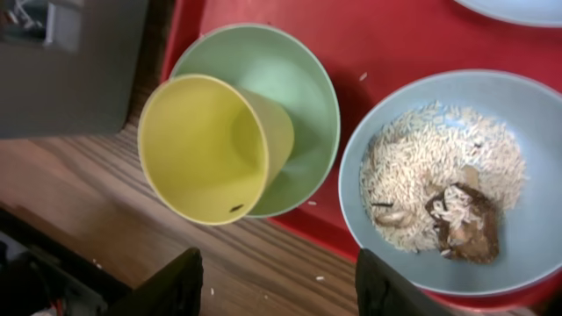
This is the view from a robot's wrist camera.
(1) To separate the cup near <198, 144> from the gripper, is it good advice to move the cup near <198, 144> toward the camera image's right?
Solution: no
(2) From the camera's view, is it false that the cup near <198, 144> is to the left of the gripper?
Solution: no
